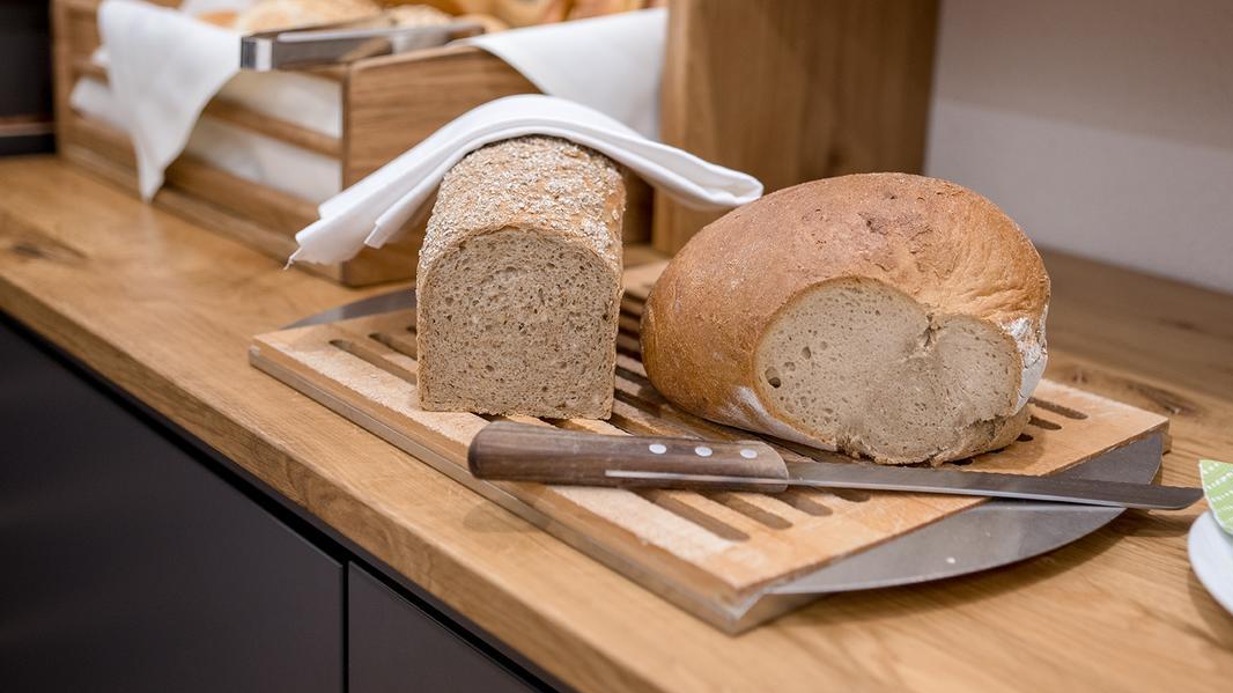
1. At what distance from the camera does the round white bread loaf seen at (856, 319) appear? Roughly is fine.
around 993 millimeters
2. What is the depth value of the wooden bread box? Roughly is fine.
around 1303 millimeters
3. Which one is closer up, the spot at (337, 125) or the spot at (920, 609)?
the spot at (920, 609)
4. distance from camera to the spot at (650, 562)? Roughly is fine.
around 897 millimeters
